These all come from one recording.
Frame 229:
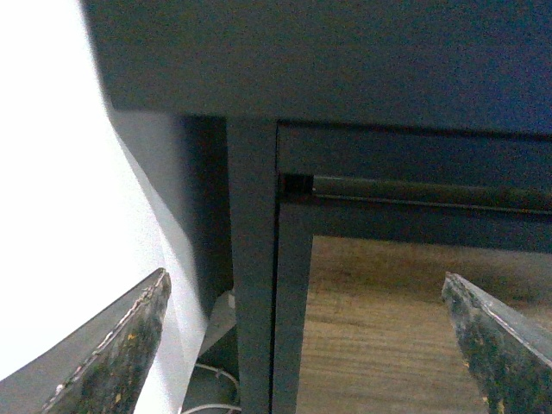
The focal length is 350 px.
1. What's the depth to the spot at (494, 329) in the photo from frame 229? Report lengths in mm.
80
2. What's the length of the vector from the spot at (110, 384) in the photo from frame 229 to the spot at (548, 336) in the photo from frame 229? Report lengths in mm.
94
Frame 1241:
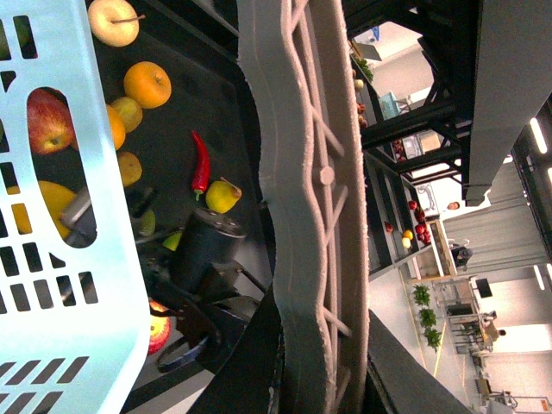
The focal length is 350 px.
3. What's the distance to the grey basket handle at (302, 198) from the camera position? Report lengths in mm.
66
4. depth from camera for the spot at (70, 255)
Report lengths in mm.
240
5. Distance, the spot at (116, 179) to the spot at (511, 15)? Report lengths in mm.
395
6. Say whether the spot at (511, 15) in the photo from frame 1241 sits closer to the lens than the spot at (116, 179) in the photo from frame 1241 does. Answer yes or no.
no
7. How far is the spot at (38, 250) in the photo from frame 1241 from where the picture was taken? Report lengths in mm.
240
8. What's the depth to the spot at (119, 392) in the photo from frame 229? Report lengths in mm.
76
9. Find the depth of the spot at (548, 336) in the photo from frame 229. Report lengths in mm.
73
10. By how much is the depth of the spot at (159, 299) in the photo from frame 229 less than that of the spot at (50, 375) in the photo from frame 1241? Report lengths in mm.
135
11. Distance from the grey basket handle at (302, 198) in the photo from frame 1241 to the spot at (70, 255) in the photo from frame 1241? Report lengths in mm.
232
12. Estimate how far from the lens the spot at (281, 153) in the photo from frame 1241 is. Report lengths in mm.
68
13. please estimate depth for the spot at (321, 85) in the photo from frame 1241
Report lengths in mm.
72
